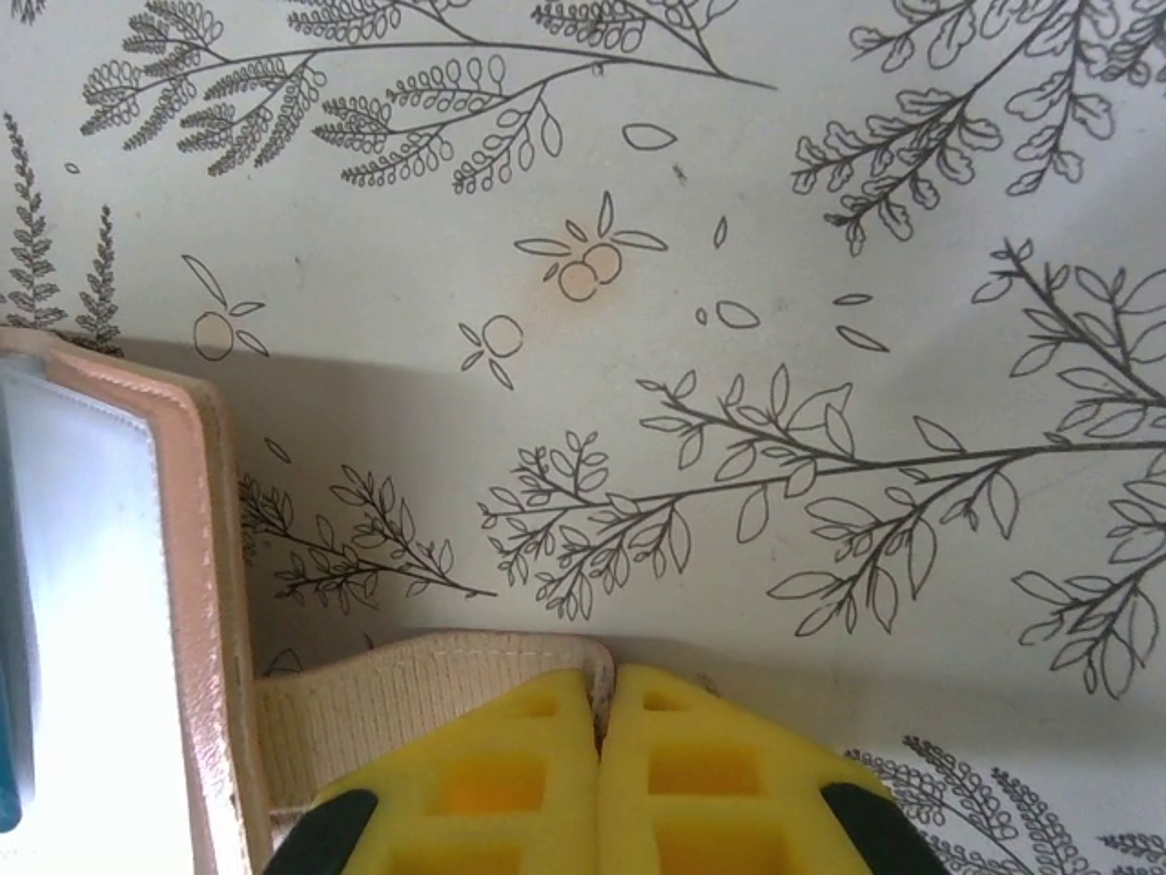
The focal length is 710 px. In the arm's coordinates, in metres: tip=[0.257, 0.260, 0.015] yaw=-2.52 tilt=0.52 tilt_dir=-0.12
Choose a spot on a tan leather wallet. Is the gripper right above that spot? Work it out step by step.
Tan leather wallet: at (168, 761)
Going straight down, the gripper lands at: (605, 698)
Offset right in the image: about -0.057 m
Offset up in the image: about -0.009 m
Image right, in the arm's axes = (cos(yaw), sin(yaw)) = (cos(-2.52), sin(-2.52)) = (-0.813, -0.582)
Image up, in the arm's axes = (-sin(yaw), cos(yaw)) = (0.582, -0.813)
Move = offset right * image right + offset up * image up = -0.057 * (-0.813, -0.582) + (-0.009) * (0.582, -0.813) = (0.041, 0.040) m
Target = tip + move = (0.257, 0.260) + (0.041, 0.040) = (0.298, 0.300) m
Distance to move = sqrt(0.041^2 + 0.040^2) = 0.057 m
Lined up (within 0.02 m)? 0.057 >= 0.02, so no
